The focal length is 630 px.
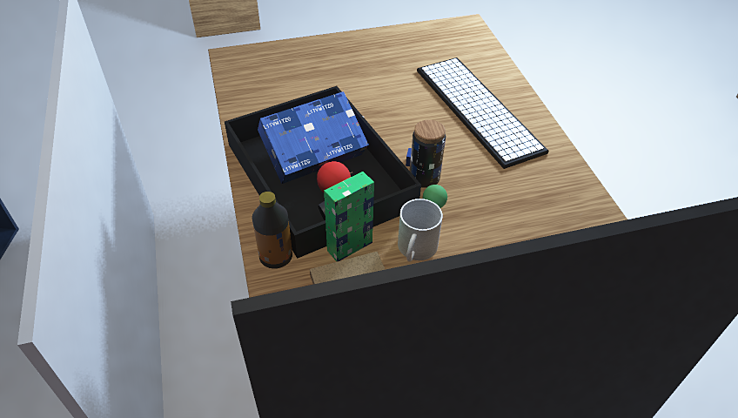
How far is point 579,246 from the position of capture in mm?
821

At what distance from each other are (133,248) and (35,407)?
20.64 inches

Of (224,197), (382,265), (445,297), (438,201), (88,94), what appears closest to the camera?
(445,297)

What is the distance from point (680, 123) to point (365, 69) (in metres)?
1.601

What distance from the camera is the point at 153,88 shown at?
2754mm

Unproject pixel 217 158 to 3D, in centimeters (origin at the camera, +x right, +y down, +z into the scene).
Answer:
(-59.7, -19.7, 245.7)

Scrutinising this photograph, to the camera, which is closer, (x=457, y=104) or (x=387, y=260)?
(x=387, y=260)

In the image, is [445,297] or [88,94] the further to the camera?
[88,94]

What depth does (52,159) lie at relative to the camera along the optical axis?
1155 mm

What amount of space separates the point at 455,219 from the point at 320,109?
0.401 meters

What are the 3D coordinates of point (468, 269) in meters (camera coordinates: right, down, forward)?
(0.126, 0.077, 0.793)

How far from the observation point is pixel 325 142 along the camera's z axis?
1432mm

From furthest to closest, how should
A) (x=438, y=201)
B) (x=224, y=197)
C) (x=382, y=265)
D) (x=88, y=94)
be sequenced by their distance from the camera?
(x=224, y=197)
(x=88, y=94)
(x=438, y=201)
(x=382, y=265)

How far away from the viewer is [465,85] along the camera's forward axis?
1690 millimetres

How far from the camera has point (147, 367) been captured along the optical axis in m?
1.654

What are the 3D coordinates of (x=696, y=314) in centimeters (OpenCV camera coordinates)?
(57.1, 18.4, 108.9)

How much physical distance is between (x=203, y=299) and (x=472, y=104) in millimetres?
1053

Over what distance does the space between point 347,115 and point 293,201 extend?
0.241 metres

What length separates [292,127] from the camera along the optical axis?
1421 mm

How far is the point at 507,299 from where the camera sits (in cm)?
87.4

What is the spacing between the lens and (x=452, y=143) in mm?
1557

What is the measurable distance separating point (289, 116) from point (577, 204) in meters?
0.686

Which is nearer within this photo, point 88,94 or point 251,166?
point 251,166
